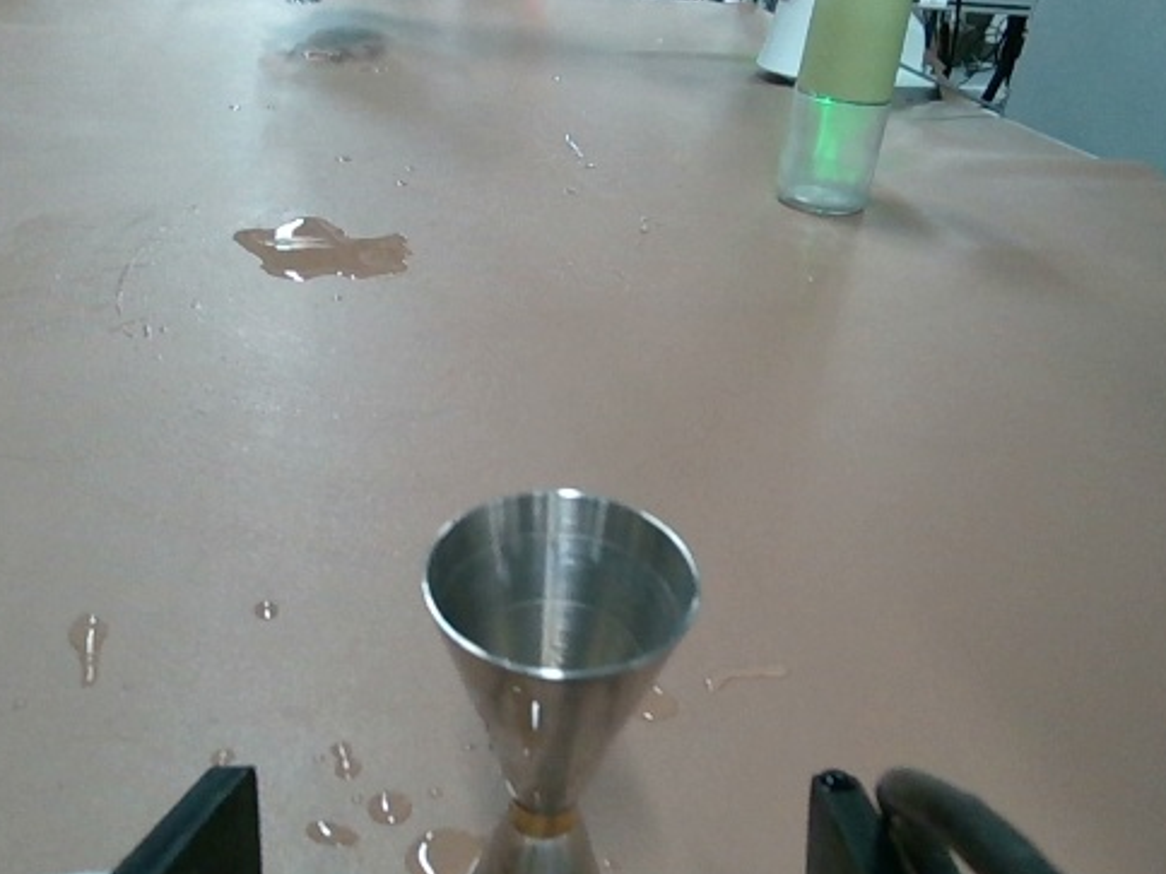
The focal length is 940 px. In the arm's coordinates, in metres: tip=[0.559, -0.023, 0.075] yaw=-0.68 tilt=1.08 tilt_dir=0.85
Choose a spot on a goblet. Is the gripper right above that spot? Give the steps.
Goblet: pixel (562, 595)
Spot straight below the gripper: (534, 820)
Offset right in the picture ≈ 0.004 m
Offset up in the picture ≈ 0.035 m
Picture right, in the arm's axes = (cos(yaw), sin(yaw)) = (cos(-0.68), sin(-0.68)) = (0.778, -0.629)
Picture up, in the arm's axes = (-sin(yaw), cos(yaw)) = (0.629, 0.778)
Move = offset right · picture right + offset up · picture up = 0.004 · (0.778, -0.629) + 0.035 · (0.629, 0.778) = (0.025, 0.025) m
Target = tip + move = (0.559, -0.023) + (0.025, 0.025) = (0.584, 0.002) m
Distance to move = √(0.025² + 0.025²) = 0.035 m
Lined up (within 0.02 m)? 0.035 ≥ 0.02, so no
